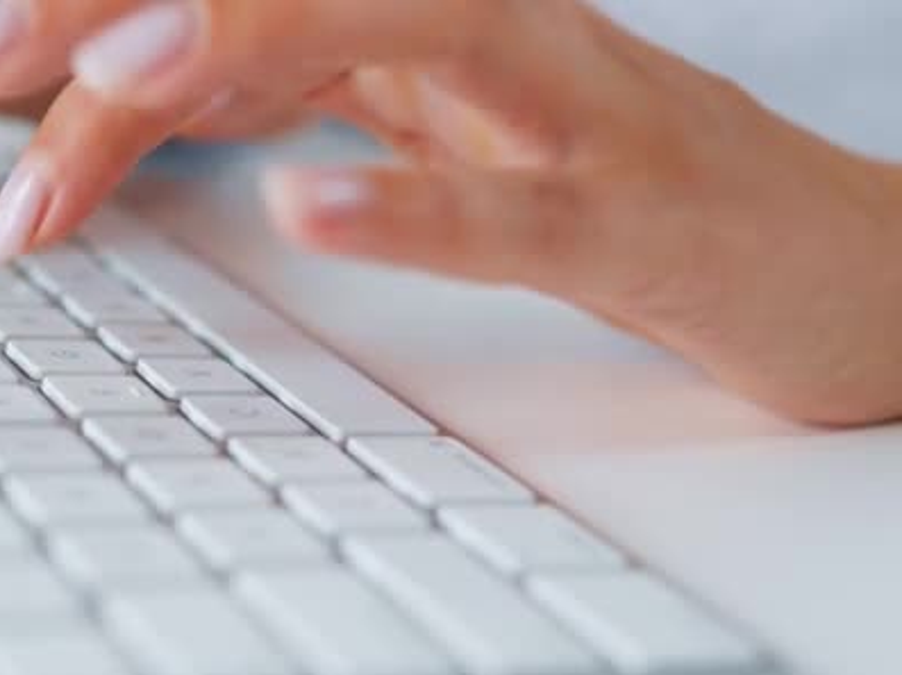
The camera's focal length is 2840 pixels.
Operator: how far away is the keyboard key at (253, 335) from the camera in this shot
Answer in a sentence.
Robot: The depth is 0.415 metres.
